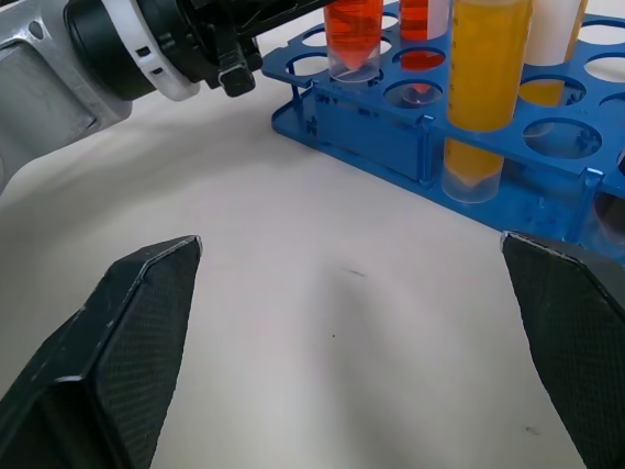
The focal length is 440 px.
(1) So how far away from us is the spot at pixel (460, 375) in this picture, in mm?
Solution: Looks like 151 millimeters.
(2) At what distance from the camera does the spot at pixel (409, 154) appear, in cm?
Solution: Estimated at 21.2 centimeters.
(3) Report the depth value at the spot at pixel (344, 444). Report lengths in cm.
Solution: About 14.3 centimeters from the camera.
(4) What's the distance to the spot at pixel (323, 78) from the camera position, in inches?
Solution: About 9.1 inches from the camera.
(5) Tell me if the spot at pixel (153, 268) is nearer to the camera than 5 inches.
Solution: Yep
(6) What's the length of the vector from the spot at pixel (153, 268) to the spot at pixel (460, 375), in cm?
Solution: Around 11.8 centimeters.
